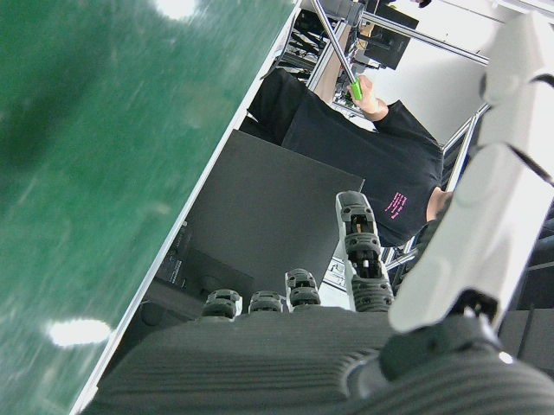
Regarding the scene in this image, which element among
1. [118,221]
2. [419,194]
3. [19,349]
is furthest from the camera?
[419,194]

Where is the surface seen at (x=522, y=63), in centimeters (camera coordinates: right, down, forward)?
(4.9, -3.0, 8.0)

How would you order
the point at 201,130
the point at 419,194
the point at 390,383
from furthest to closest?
the point at 419,194 > the point at 201,130 > the point at 390,383

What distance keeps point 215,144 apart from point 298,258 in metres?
0.350

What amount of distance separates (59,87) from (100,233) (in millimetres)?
85

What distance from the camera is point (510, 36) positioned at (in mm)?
85

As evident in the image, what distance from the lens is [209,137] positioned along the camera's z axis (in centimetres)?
28.1

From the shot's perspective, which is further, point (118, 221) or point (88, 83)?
point (118, 221)

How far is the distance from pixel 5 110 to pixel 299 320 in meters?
0.103

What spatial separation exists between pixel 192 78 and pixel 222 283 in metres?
0.473

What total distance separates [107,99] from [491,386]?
0.154 m

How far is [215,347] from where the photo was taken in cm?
8.3

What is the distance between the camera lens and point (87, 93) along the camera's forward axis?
144 millimetres

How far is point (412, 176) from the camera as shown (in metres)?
1.489

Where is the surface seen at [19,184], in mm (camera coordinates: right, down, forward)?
(-86, -9, 133)

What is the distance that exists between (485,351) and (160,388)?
0.059 m

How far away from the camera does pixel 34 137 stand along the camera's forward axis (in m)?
0.130

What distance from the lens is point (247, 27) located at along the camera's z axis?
0.262m

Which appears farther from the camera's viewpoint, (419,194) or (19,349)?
(419,194)

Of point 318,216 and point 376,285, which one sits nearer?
point 376,285

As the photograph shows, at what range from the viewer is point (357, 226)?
0.684 ft

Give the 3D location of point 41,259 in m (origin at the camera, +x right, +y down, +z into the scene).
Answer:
(-0.095, 0.020, 0.160)

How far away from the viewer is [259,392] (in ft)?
0.242
